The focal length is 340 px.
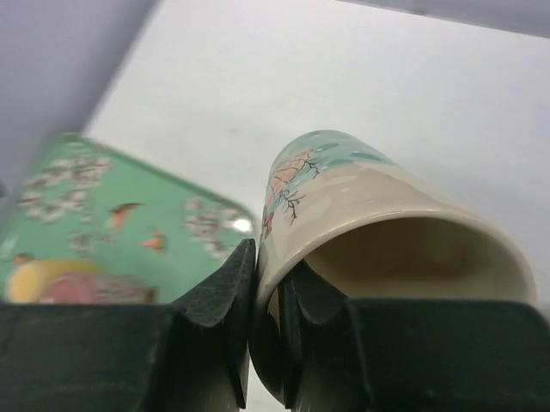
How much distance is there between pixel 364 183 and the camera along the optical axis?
11.6 cm

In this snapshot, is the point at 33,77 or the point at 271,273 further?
the point at 33,77

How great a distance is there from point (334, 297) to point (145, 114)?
61.4cm

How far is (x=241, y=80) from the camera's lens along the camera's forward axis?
585 mm

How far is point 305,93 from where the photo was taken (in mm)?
549

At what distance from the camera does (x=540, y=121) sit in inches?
17.93

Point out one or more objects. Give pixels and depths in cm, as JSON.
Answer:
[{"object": "cream mug", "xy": [369, 197], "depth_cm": 10.2}]

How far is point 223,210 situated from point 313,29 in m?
0.35

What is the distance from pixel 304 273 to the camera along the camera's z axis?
101 millimetres

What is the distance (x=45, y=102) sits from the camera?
0.59m

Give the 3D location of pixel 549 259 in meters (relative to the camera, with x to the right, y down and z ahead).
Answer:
(0.339, 0.067, 0.411)

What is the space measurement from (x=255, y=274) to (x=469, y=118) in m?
0.49

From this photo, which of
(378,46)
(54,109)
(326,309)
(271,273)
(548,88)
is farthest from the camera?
(54,109)

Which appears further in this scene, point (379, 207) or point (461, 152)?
point (461, 152)

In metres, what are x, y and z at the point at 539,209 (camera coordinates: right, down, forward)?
(0.340, 0.006, 0.427)

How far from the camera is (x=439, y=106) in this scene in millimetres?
493

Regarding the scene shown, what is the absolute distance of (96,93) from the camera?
67.7 cm

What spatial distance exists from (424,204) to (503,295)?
0.176 ft
